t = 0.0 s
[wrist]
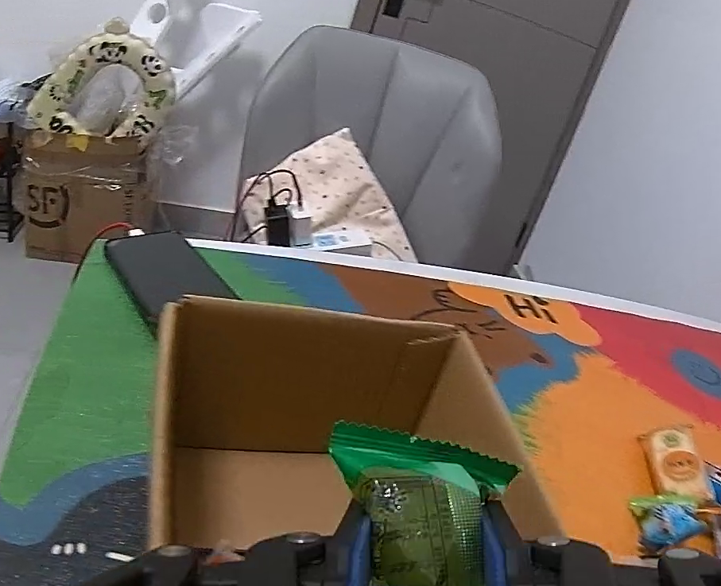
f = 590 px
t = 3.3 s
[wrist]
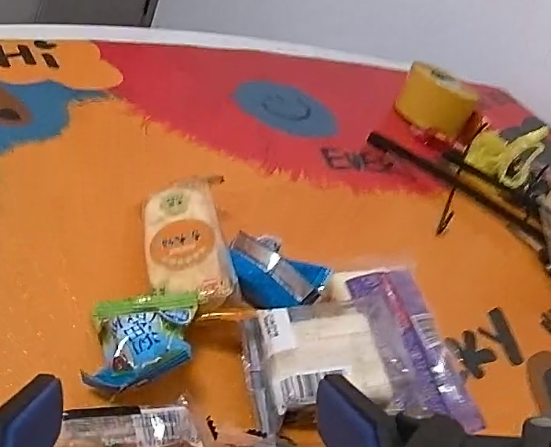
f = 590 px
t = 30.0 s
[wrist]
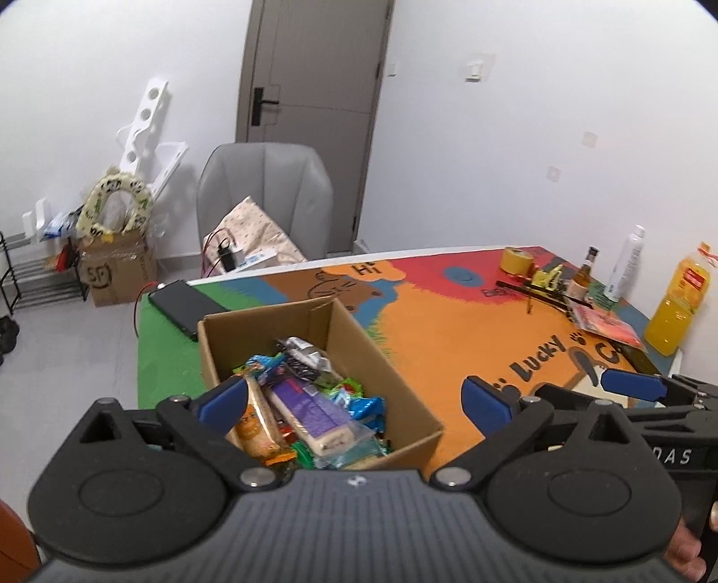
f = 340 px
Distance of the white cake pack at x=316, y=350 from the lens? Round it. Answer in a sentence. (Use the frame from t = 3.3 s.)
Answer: The white cake pack at x=316, y=350 is at a depth of 26 cm.
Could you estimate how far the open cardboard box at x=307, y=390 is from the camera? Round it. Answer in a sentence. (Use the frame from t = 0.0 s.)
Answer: The open cardboard box at x=307, y=390 appears at a camera distance of 32 cm.
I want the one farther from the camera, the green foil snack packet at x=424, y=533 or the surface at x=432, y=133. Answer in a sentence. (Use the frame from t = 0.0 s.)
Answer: Of the green foil snack packet at x=424, y=533 and the surface at x=432, y=133, the one with the larger depth is the surface at x=432, y=133.
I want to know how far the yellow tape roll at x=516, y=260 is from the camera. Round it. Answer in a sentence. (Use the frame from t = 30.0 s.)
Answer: The estimated depth of the yellow tape roll at x=516, y=260 from the camera is 77 cm.
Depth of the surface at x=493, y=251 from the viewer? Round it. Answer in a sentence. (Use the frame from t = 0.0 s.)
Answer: Measured from the camera, the surface at x=493, y=251 is 235 cm away.
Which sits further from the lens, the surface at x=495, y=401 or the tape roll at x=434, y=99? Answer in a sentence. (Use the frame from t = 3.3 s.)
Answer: In terms of distance to the camera, between the tape roll at x=434, y=99 and the surface at x=495, y=401 the larger belongs to the tape roll at x=434, y=99.
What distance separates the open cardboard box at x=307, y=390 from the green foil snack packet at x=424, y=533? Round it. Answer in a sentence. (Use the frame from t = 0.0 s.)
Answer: The green foil snack packet at x=424, y=533 lies at a distance from the open cardboard box at x=307, y=390 of about 20 cm.
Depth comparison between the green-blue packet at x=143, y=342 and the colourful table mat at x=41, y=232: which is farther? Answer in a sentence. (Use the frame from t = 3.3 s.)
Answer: Ranking the green-blue packet at x=143, y=342 and the colourful table mat at x=41, y=232 by depth, the farther comes out as the colourful table mat.
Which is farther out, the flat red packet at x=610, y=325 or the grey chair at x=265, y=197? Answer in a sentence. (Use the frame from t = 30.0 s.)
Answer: Of the flat red packet at x=610, y=325 and the grey chair at x=265, y=197, the one farther from the camera is the grey chair.
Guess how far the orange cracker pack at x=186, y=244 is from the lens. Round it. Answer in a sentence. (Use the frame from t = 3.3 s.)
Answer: The orange cracker pack at x=186, y=244 is at a depth of 29 cm.
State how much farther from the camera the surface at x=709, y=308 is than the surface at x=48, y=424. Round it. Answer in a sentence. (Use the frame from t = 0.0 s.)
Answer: The depth gap between the surface at x=48, y=424 and the farther surface at x=709, y=308 is 98 cm.
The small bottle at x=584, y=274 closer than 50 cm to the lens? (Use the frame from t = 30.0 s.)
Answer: No.
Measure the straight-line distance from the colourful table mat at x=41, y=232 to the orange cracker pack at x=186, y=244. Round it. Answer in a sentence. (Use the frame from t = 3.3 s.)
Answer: The straight-line distance between the colourful table mat at x=41, y=232 and the orange cracker pack at x=186, y=244 is 8 cm.
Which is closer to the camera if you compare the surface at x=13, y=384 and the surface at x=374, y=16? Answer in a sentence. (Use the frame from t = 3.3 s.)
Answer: Of the surface at x=374, y=16 and the surface at x=13, y=384, the one nearer the lens is the surface at x=13, y=384.
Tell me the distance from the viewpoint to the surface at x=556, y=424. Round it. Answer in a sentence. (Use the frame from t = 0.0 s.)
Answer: In camera coordinates, the surface at x=556, y=424 has a depth of 45 cm.
